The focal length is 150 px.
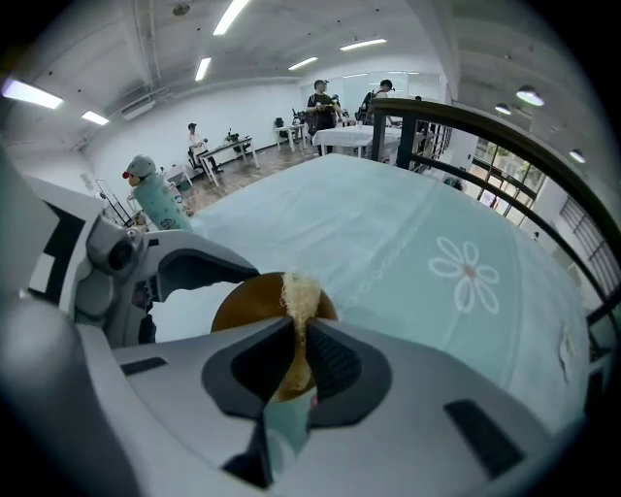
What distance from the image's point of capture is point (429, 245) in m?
0.21

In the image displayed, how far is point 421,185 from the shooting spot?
0.35m

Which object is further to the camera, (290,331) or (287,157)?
(287,157)

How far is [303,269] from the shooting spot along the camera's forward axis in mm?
222

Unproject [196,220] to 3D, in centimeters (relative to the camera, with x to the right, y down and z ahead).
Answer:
(-32.3, -7.9, 38.6)

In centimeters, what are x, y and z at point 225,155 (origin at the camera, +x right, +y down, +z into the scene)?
(-250.7, -297.5, 400.1)

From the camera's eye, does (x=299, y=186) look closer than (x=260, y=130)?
Yes

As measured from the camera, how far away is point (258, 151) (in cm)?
468.0

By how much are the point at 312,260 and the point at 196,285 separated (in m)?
0.16

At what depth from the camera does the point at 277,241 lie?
0.896 feet

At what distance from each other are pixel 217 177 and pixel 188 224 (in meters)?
4.34

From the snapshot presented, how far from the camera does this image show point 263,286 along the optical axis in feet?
0.52

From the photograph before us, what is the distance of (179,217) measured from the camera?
294 millimetres

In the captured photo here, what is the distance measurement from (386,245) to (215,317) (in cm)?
26.8

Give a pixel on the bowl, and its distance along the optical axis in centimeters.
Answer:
(247, 296), 15.7 centimeters

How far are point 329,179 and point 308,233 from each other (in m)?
0.26

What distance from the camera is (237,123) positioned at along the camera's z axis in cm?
372.1

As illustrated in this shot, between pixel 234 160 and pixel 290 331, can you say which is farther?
pixel 234 160
